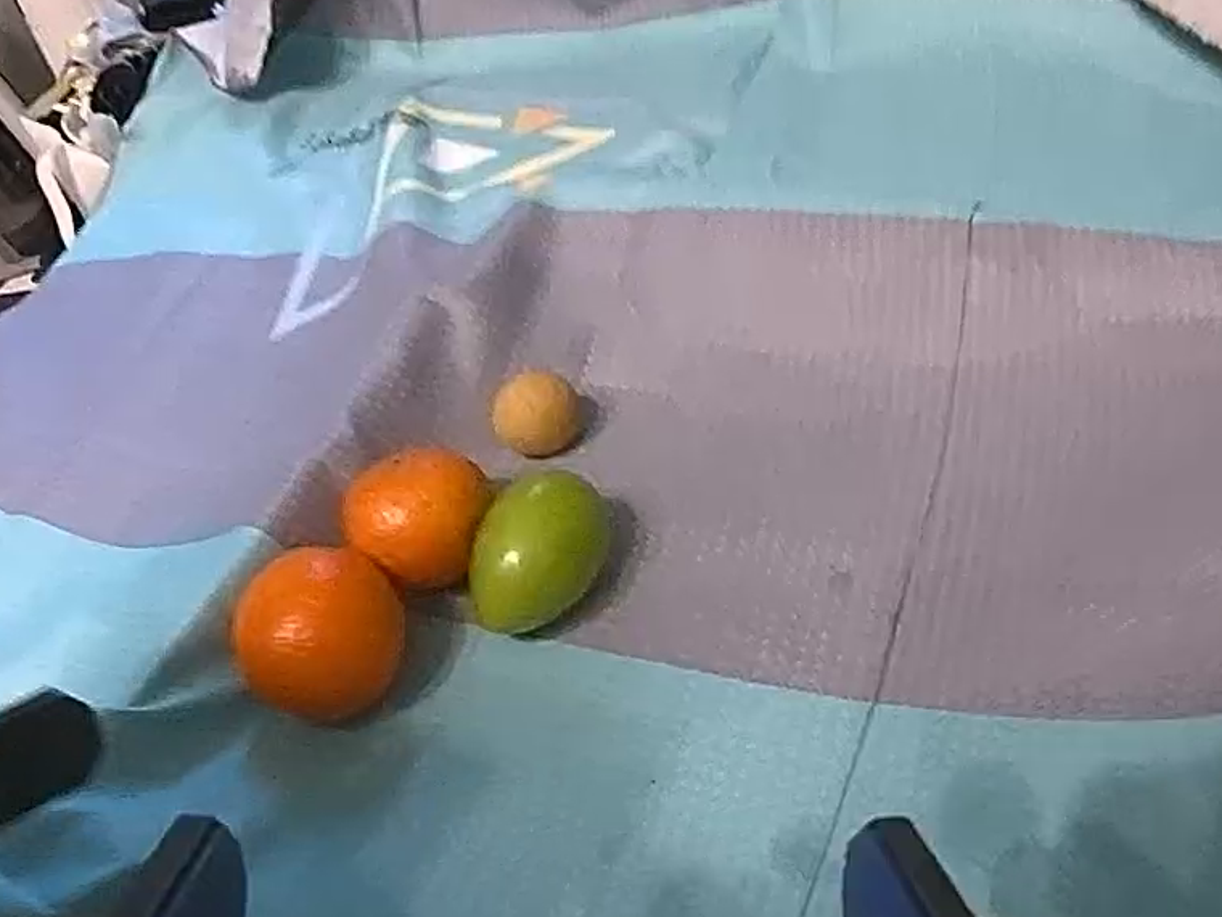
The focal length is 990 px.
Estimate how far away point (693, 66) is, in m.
0.46
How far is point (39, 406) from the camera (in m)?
0.41
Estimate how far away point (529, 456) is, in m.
0.30
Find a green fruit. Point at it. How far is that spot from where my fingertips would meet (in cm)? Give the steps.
Where the fingertips would meet: at (563, 850), depth ≈ 12.9 cm
Green fruit: at (545, 538), depth ≈ 24.6 cm
Ahead = object depth - fingertip depth = 24.6 - 12.9 = 11.7 cm
Right of the fingertips ≈ -0.3 cm
Down from the fingertips ≈ -4.6 cm
Total distance = √(ahead² + right² + down²) = √(11.7² + (-0.3)² + (-4.6)²) = 12.6 cm
